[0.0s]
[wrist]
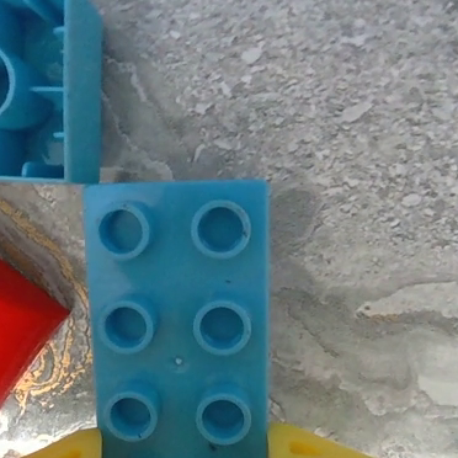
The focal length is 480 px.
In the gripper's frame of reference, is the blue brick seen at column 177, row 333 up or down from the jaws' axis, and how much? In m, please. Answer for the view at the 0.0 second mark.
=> up: 0.028 meters
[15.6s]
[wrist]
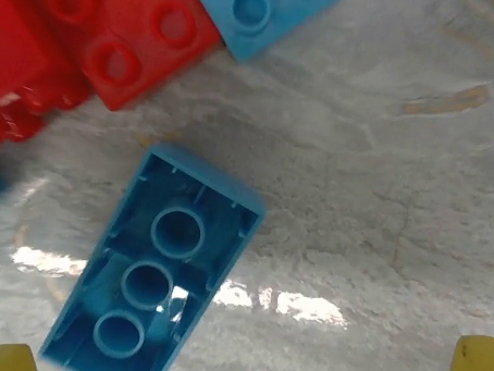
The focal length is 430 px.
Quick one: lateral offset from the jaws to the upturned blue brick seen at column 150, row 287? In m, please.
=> left: 0.025 meters
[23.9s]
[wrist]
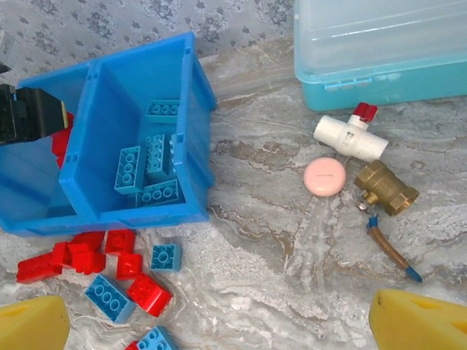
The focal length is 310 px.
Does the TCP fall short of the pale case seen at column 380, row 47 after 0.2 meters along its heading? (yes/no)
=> yes
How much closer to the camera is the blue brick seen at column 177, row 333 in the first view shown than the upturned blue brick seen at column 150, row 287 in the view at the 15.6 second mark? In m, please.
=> 0.032 meters
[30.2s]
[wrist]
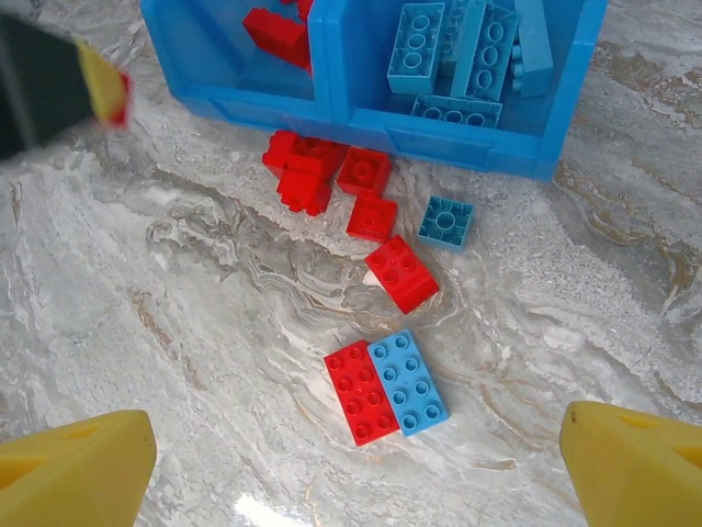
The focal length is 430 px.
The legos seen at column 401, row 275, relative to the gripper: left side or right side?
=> right
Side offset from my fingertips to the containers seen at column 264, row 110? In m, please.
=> left: 0.066 meters
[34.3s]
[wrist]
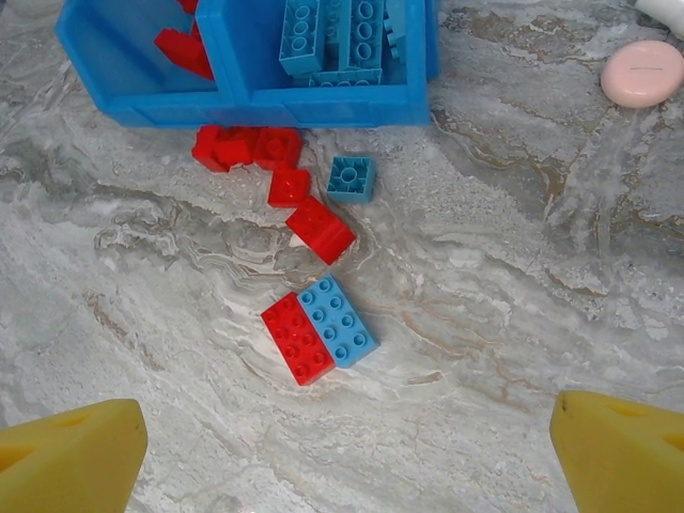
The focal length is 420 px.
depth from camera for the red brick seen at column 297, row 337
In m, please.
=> 0.309 meters
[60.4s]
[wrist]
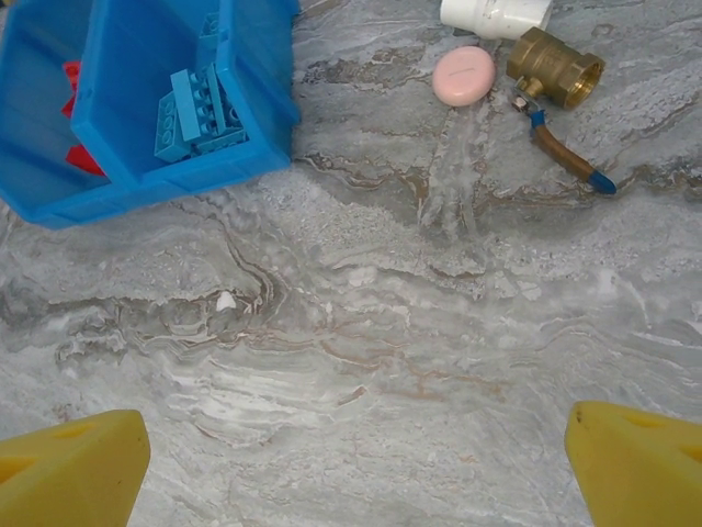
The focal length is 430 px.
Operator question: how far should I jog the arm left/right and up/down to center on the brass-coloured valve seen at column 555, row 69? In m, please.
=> right: 0.139 meters, up: 0.068 meters
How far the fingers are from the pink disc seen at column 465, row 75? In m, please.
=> 0.314 meters
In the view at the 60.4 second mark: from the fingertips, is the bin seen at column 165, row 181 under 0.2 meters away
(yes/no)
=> no
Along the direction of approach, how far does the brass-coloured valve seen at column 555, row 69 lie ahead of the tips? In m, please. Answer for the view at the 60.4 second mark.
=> 0.250 meters
